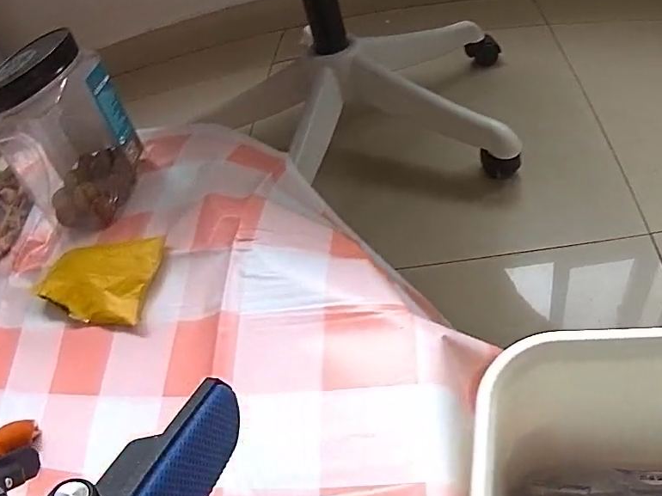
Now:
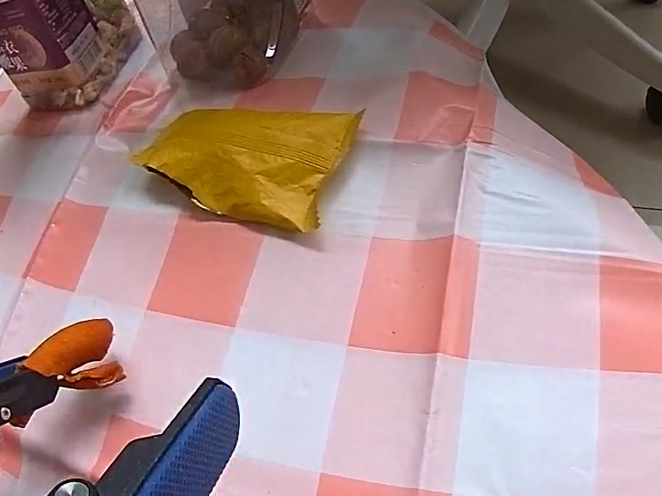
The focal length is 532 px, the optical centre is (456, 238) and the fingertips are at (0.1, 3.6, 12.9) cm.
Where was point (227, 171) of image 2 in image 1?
[87, 291]
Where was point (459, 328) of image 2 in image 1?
[224, 375]
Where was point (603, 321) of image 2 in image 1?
[325, 354]
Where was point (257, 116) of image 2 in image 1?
[105, 248]
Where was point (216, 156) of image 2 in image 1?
[79, 282]
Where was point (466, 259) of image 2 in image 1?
[229, 326]
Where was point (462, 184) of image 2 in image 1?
[228, 273]
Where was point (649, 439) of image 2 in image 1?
[363, 437]
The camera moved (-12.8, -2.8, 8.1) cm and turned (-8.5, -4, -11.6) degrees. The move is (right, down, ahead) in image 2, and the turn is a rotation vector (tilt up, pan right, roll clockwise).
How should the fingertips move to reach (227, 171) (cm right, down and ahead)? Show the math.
Match in image 1: (87, 291)
Lens distortion: too large to triangulate
Depth: about 26.0 cm
Right of the camera: about -12.1 cm
Down from the camera: about -3.5 cm
From the fingertips = (right, down, depth) - fingertips = (-12.1, -3.5, 26.0) - (0.1, 3.6, 12.9) = (-12.2, -7.1, 13.1) cm
Between the fingers? no
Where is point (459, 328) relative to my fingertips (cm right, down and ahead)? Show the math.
Match in image 1: (224, 375)
Lens distortion: too large to triangulate
Depth: about 22.5 cm
Right of the camera = (x - centre x) * depth / focal length = (459 - 456) * 22.5 / 532 = 0.1 cm
Down from the camera = (y - centre y) * depth / focal length = (328 - 238) * 22.5 / 532 = 3.8 cm
From the fingertips = (right, down, depth) - fingertips = (0.1, 3.8, 22.5) - (0.1, 3.6, 12.9) = (0.0, 0.2, 9.6) cm
Between the fingers? no
